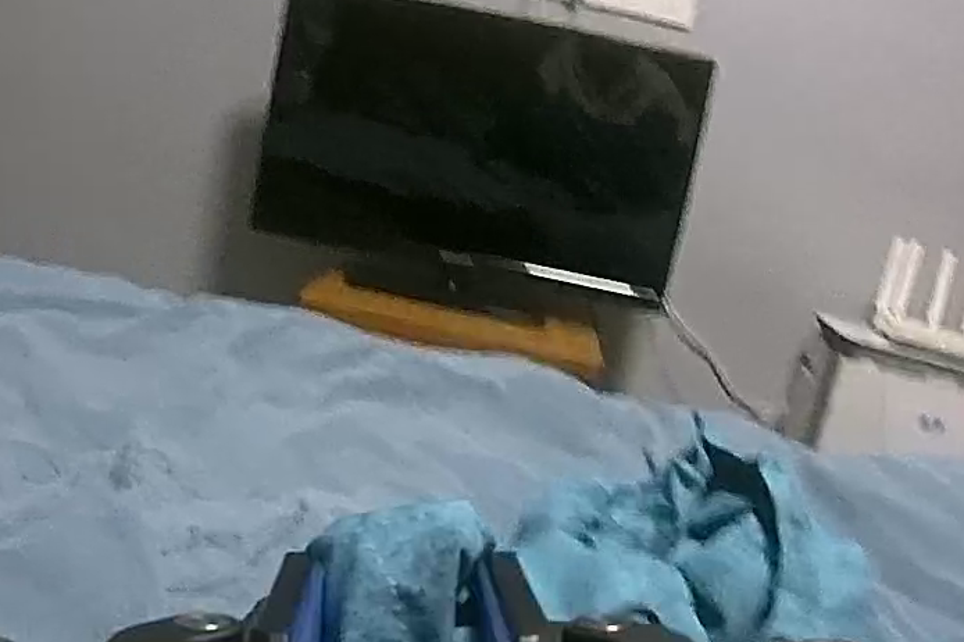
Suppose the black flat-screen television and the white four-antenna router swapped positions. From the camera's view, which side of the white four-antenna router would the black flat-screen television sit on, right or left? Right
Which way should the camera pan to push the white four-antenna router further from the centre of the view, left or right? Left
